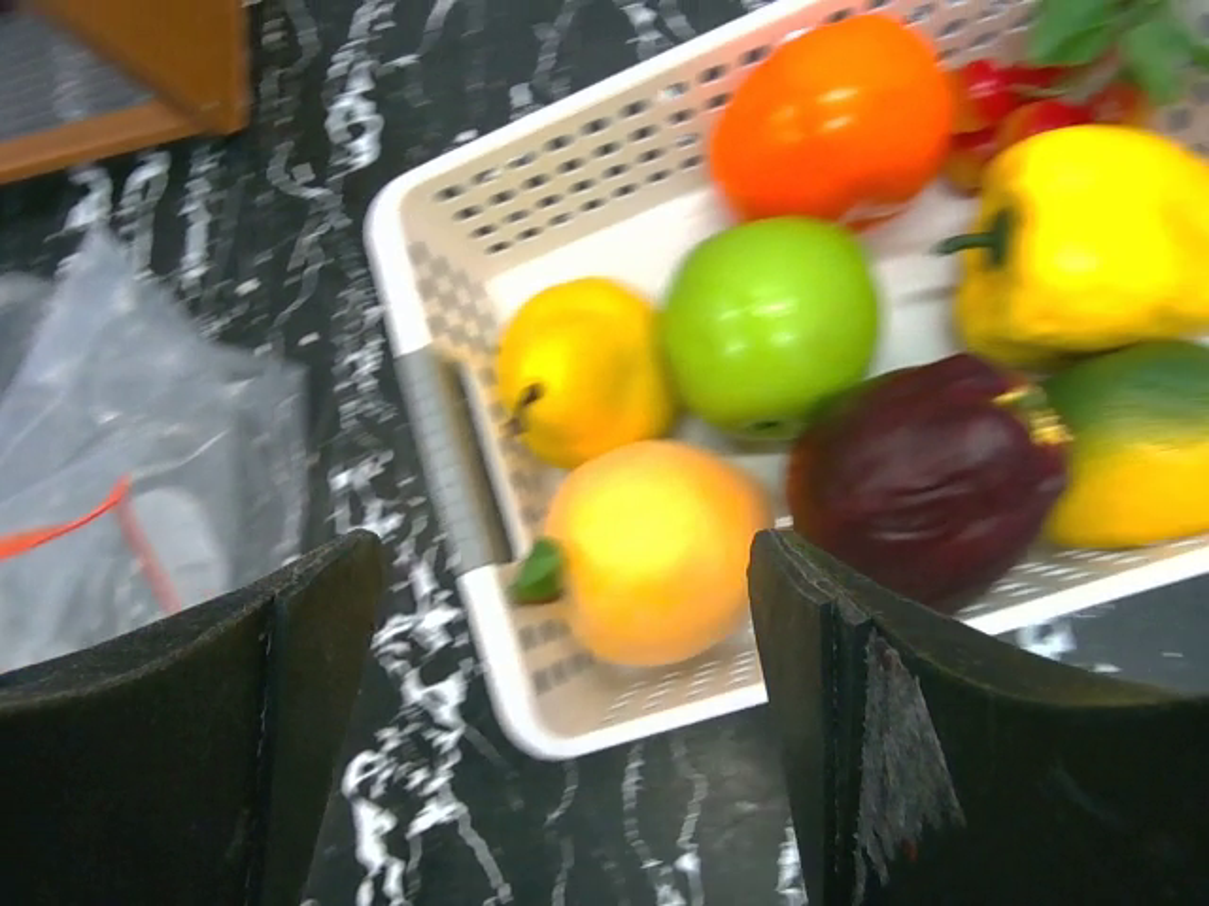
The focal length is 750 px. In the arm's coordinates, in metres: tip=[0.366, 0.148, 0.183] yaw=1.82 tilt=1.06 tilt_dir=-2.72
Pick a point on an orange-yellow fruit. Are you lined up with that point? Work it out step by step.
Orange-yellow fruit: at (652, 550)
Spot straight below the gripper: (650, 554)
Gap right in the image ~ 0.000 m
Gap up in the image ~ 0.001 m
Image right, in the arm's axes = (cos(yaw), sin(yaw)) = (cos(1.82), sin(1.82)) = (-0.247, 0.969)
Image up, in the arm's axes = (-sin(yaw), cos(yaw)) = (-0.969, -0.247)
Move = gap right * image right + gap up * image up = 0.000 * (-0.247, 0.969) + 0.001 * (-0.969, -0.247) = (-0.001, 0.000) m
Goal = tip + move = (0.366, 0.148) + (-0.001, 0.000) = (0.365, 0.148) m
Distance to move = sqrt((-0.001)**2 + 0.000**2) = 0.001 m
Lined up (within 0.02 m)? 0.001 < 0.02, so yes
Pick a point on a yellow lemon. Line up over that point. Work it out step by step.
Yellow lemon: at (582, 369)
Spot straight below the gripper: (650, 554)
Gap right in the image ~ -0.022 m
Gap up in the image ~ 0.060 m
Image right, in the arm's axes = (cos(yaw), sin(yaw)) = (cos(1.82), sin(1.82)) = (-0.247, 0.969)
Image up, in the arm's axes = (-sin(yaw), cos(yaw)) = (-0.969, -0.247)
Move = gap right * image right + gap up * image up = -0.022 * (-0.247, 0.969) + 0.060 * (-0.969, -0.247) = (-0.053, -0.036) m
Goal = tip + move = (0.366, 0.148) + (-0.053, -0.036) = (0.313, 0.112) m
Distance to move = sqrt((-0.053)**2 + (-0.036)**2) = 0.064 m
Already lined up (within 0.02 m)? 0.064 >= 0.02, so no
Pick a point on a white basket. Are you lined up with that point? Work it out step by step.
White basket: at (454, 472)
Spot straight below the gripper: (650, 554)
Gap right in the image ~ -0.065 m
Gap up in the image ~ 0.027 m
Image right, in the arm's axes = (cos(yaw), sin(yaw)) = (cos(1.82), sin(1.82)) = (-0.247, 0.969)
Image up, in the arm's axes = (-sin(yaw), cos(yaw)) = (-0.969, -0.247)
Move = gap right * image right + gap up * image up = -0.065 * (-0.247, 0.969) + 0.027 * (-0.969, -0.247) = (-0.010, -0.070) m
Goal = tip + move = (0.366, 0.148) + (-0.010, -0.070) = (0.356, 0.078) m
Distance to move = sqrt((-0.010)**2 + (-0.070)**2) = 0.071 m
Lined up (within 0.02 m)? 0.071 >= 0.02, so no
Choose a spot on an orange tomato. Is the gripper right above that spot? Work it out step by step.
Orange tomato: at (832, 114)
Spot straight below the gripper: (650, 554)
Gap right in the image ~ 0.061 m
Gap up in the image ~ 0.141 m
Image right, in the arm's axes = (cos(yaw), sin(yaw)) = (cos(1.82), sin(1.82)) = (-0.247, 0.969)
Image up, in the arm's axes = (-sin(yaw), cos(yaw)) = (-0.969, -0.247)
Move = gap right * image right + gap up * image up = 0.061 * (-0.247, 0.969) + 0.141 * (-0.969, -0.247) = (-0.152, 0.024) m
Goal = tip + move = (0.366, 0.148) + (-0.152, 0.024) = (0.214, 0.172) m
Distance to move = sqrt((-0.152)**2 + 0.024**2) = 0.154 m
Lined up (within 0.02 m)? 0.154 >= 0.02, so no
